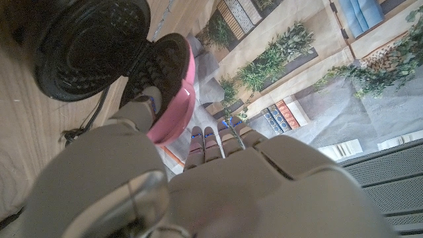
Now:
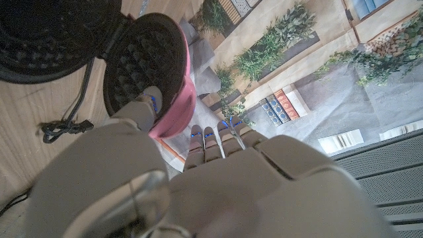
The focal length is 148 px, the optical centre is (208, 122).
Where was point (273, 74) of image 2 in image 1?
[275, 85]
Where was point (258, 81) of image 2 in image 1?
[260, 92]
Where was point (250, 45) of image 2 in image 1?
[252, 58]
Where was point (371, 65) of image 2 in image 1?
[366, 79]
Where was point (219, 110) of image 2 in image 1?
[222, 118]
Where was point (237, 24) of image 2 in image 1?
[241, 39]
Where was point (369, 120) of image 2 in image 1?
[367, 131]
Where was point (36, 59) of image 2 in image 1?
[82, 81]
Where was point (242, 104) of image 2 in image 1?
[245, 113]
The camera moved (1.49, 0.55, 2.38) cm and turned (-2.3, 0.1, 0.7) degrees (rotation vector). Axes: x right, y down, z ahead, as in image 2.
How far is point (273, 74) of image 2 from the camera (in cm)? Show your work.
In image 1: (275, 85)
Lens distortion: small
Without the rotation = (275, 85) rotated by (2.3, -0.1, -0.7) degrees = (275, 78)
Shift in y = 78 − 74 = 4 px, too small to triangulate
Depth ≈ 52.9 cm
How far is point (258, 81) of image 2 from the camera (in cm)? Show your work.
In image 1: (260, 92)
Lens distortion: small
Without the rotation = (260, 92) rotated by (2.3, -0.1, -0.7) degrees = (260, 85)
Shift in y = 85 − 81 = 4 px, too small to triangulate
Depth ≈ 55.9 cm
